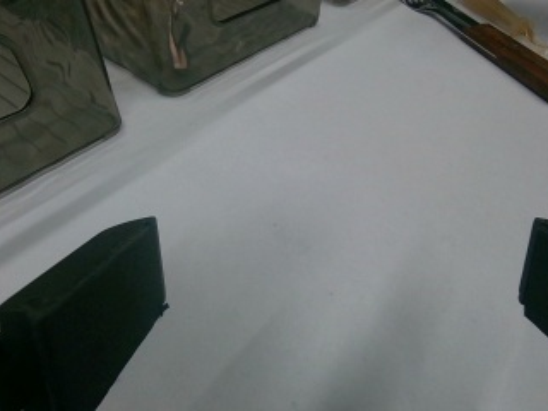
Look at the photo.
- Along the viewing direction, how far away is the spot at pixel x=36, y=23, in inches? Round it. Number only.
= 6
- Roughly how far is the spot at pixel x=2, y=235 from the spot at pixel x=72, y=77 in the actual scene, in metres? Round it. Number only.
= 0.07
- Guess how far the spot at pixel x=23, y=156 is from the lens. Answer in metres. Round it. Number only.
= 0.17
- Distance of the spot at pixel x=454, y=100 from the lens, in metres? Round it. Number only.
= 0.24
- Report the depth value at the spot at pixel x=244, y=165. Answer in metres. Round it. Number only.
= 0.19
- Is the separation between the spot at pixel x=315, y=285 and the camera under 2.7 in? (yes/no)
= No.
